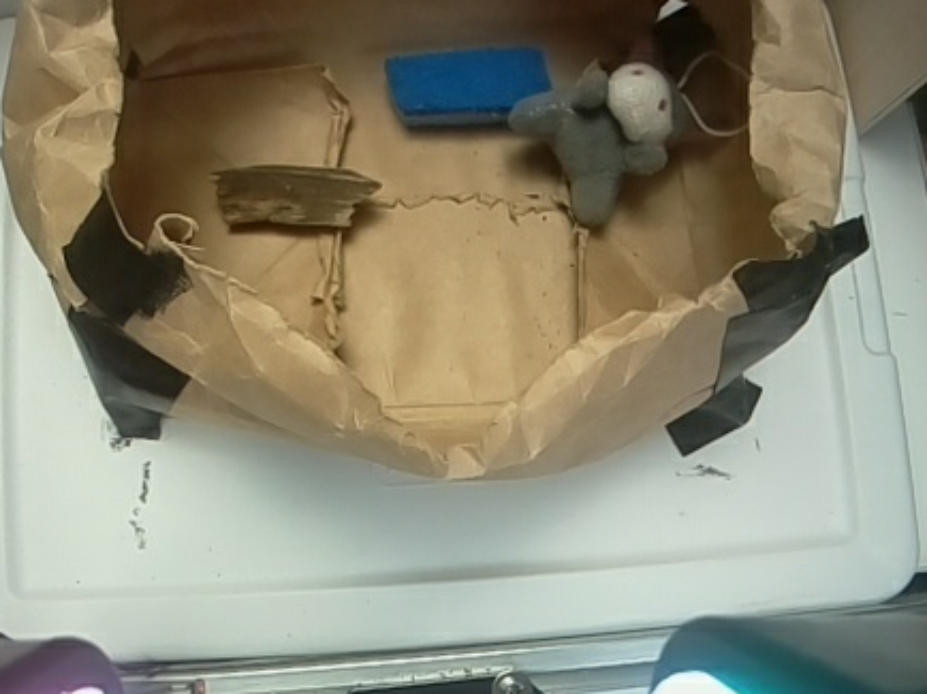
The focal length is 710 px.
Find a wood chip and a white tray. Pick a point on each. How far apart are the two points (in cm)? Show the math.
Wood chip: pixel (293, 195), depth ≈ 29.1 cm
White tray: pixel (419, 534), depth ≈ 29.3 cm
Offset across the image ≈ 15.0 cm
Depth offset = 29.3 - 29.1 = 0.2 cm
Straight-line distance = sqrt(offset across the image^2 + depth offset^2) = sqrt(15.0^2 + 0.2^2) = 15.0 cm
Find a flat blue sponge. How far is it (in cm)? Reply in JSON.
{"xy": [464, 82], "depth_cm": 29.2}
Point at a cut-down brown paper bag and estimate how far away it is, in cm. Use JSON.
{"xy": [441, 417], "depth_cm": 29.4}
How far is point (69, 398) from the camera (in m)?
0.306
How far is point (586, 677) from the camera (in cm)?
28.7
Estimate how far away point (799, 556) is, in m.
0.290
